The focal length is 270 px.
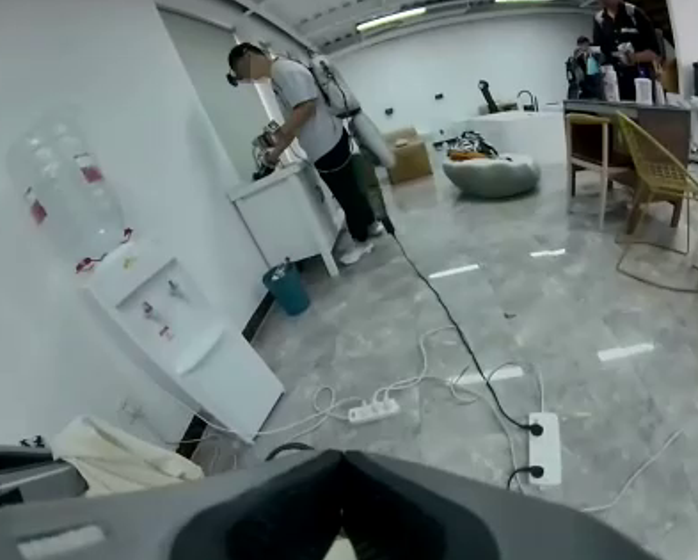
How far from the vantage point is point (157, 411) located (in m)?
0.862

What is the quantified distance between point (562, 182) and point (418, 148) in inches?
71.37

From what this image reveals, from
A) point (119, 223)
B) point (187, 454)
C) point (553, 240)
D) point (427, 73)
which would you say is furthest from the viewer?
point (427, 73)

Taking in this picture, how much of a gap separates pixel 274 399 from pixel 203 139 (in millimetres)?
1603

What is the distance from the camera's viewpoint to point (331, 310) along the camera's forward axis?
1.511 m

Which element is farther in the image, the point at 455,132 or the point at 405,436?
the point at 455,132

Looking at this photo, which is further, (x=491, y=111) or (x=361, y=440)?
(x=491, y=111)

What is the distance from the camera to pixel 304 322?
1499mm

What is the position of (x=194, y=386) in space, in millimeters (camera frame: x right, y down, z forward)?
(-498, 330, 742)

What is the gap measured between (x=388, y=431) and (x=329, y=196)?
1798 millimetres

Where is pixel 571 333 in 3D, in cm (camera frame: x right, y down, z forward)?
(83.8, 17.5, 82.8)

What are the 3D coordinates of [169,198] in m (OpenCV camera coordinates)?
(-0.898, -0.436, 1.203)

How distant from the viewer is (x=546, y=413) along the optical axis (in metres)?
0.628

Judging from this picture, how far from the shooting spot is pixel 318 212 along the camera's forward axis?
1795mm

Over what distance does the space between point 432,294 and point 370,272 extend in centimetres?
50.9

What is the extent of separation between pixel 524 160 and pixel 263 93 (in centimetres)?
278.5

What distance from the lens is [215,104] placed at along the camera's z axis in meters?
1.916

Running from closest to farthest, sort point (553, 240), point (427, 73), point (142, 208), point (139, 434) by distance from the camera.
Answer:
point (139, 434), point (142, 208), point (553, 240), point (427, 73)

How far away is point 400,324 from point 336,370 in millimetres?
361

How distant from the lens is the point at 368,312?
4.513 feet

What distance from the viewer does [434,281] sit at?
139.5cm

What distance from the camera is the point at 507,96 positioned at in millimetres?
4028

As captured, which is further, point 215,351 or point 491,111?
point 491,111
